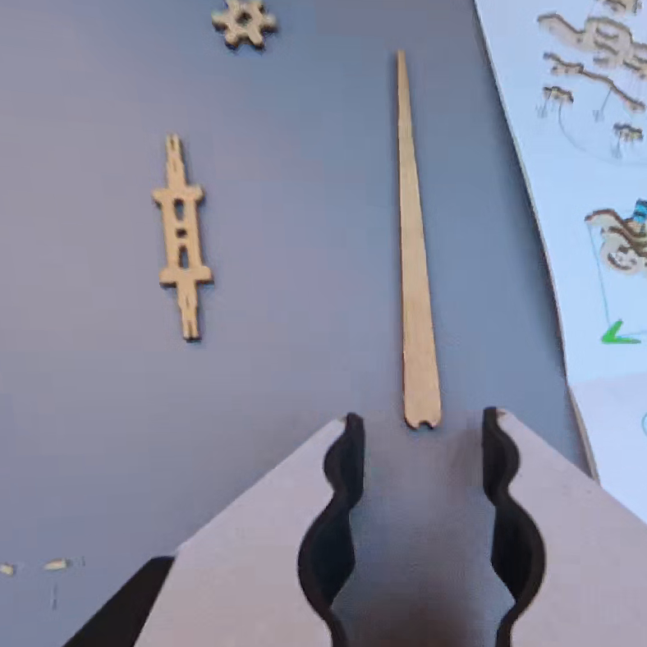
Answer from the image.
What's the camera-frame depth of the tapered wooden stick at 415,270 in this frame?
about 17.0 centimeters
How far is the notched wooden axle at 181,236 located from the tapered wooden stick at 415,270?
about 5.8 centimeters
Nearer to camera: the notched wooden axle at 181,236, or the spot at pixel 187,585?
the spot at pixel 187,585
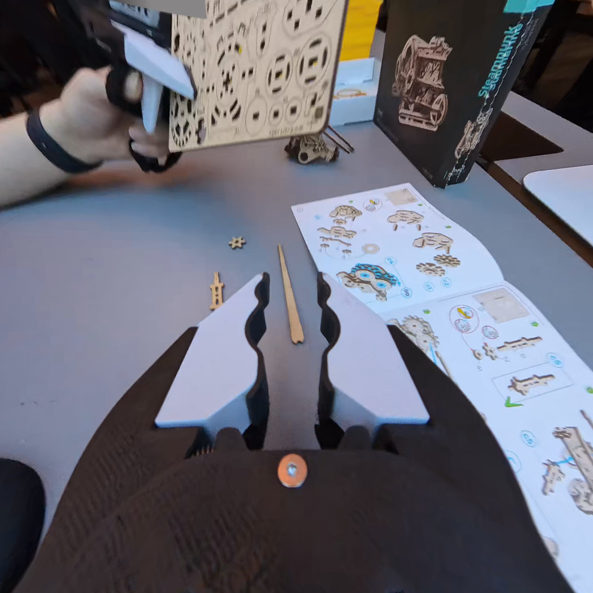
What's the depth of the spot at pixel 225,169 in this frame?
about 32.9 centimeters
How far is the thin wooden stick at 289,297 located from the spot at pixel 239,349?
about 11.8 centimeters
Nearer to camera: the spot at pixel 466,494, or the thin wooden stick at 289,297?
the spot at pixel 466,494
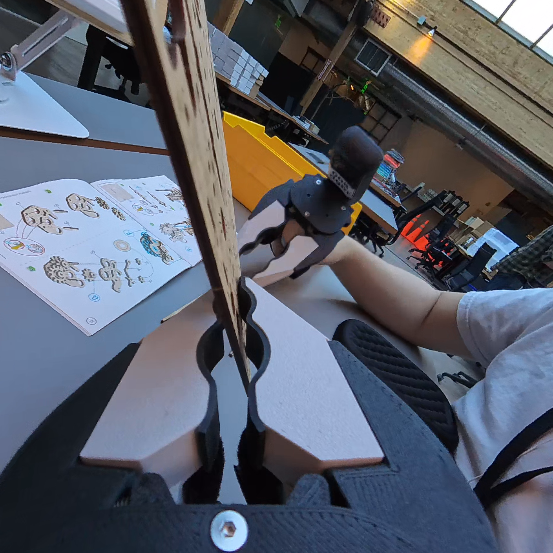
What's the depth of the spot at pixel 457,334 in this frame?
about 51.8 centimeters
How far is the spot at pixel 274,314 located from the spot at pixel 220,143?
about 6.7 centimeters
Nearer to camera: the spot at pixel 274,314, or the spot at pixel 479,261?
the spot at pixel 274,314
